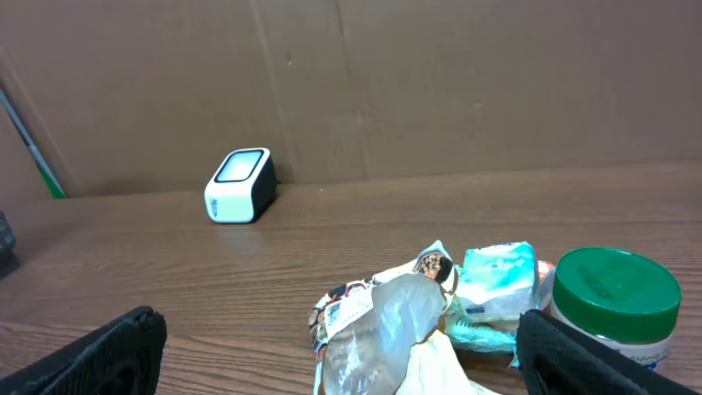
side-to-side offset of the green-lidded jar from fingertips
Give it in millimeters. right 164
How far in front of the end effector tip, along its axis, is the green-lidded jar? Give it in millimeters. Leave out the unit. 100
